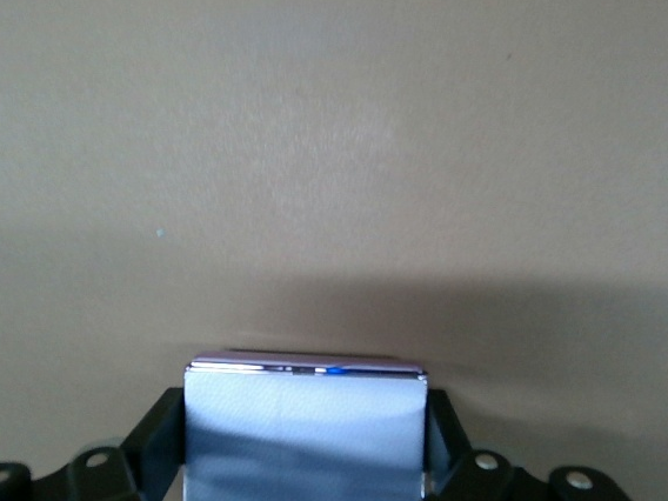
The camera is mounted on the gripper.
Tell me the distance between the camera and the phone at (x=304, y=438). Use mm. Return JSON.
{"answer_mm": 138}
Tell me the distance between the camera and the spot at pixel (x=401, y=335). Use mm. Return JSON.
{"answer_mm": 153}
Tell me the distance between the camera and the spot at pixel (x=646, y=454). Use mm. Return JSON.
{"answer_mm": 145}
Tell me the distance between the camera and the spot at pixel (x=510, y=194). Use mm. Return JSON.
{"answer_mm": 146}
